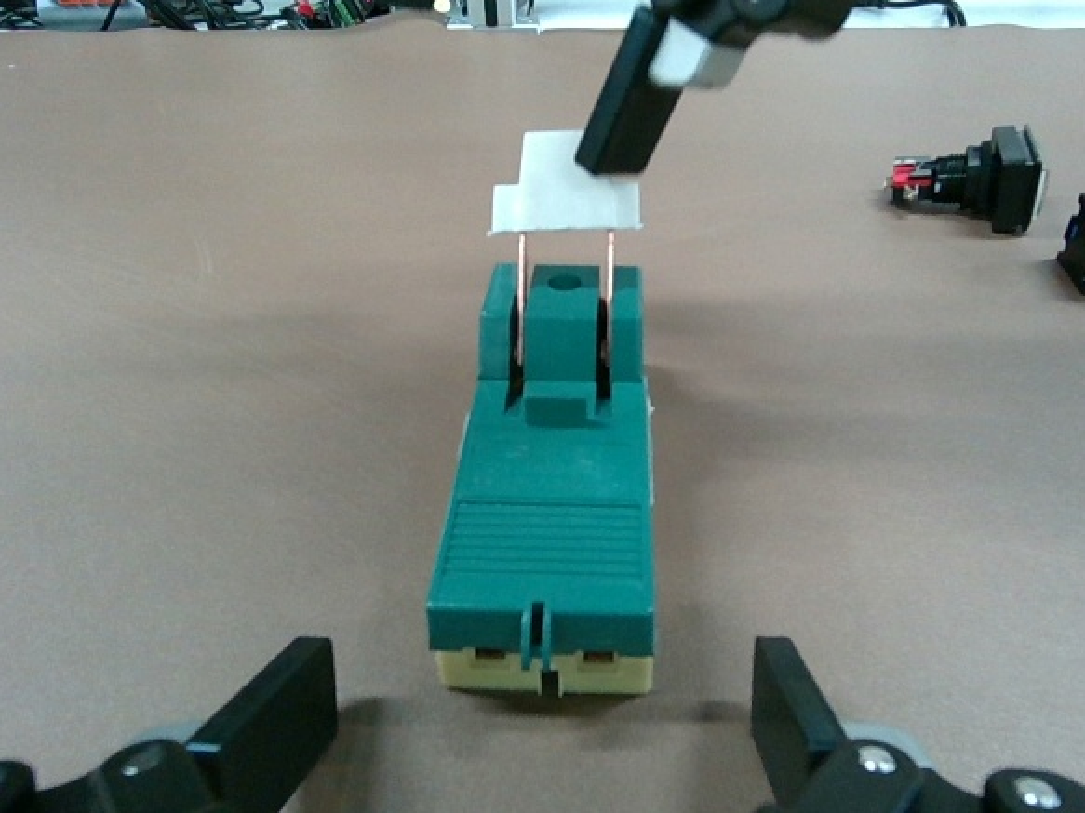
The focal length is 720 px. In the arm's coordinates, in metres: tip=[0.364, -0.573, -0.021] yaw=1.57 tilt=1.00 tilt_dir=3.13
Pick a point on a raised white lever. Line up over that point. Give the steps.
Raised white lever: pixel (566, 185)
Where the gripper would land: (541, 680)
Gap right in the image ~ 0.005 m
Gap up in the image ~ 0.095 m
Image right, in the arm's axes = (cos(yaw), sin(yaw)) = (cos(1.57), sin(1.57)) = (0.001, 1.000)
Image up, in the arm's axes = (-sin(yaw), cos(yaw)) = (-1.000, 0.001)
Move = gap right * image right + gap up * image up = 0.005 * (0.001, 1.000) + 0.095 * (-1.000, 0.001) = (-0.095, 0.005) m
New position = tip + move = (0.364, -0.573) + (-0.095, 0.005) = (0.269, -0.568) m
Distance to move = sqrt((-0.095)**2 + 0.005**2) = 0.095 m
Lined up before the move (within 0.02 m)? 0.095 >= 0.02, so no
